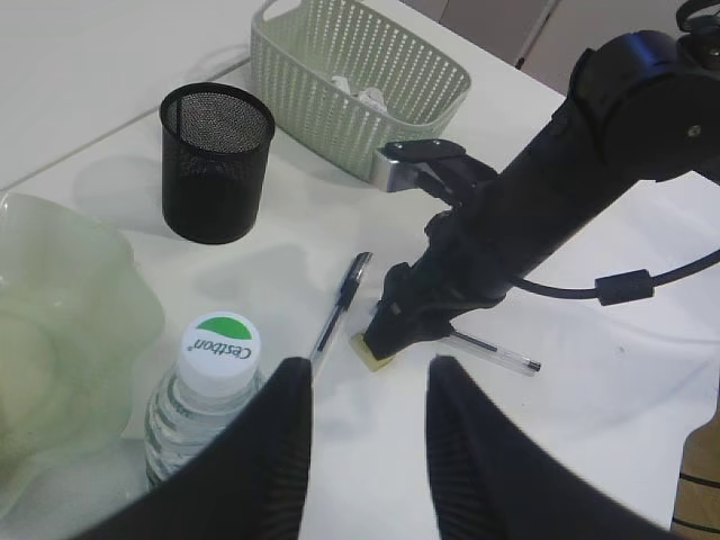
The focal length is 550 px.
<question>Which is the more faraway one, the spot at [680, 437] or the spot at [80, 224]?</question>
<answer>spot at [680, 437]</answer>
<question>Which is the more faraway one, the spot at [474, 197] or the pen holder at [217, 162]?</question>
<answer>pen holder at [217, 162]</answer>
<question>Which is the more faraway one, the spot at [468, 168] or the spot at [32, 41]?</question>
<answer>spot at [32, 41]</answer>
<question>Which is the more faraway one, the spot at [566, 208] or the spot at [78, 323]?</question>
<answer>spot at [78, 323]</answer>
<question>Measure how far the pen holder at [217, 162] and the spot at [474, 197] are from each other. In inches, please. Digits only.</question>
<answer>7.4</answer>
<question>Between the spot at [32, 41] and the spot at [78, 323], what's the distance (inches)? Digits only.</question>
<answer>13.5</answer>
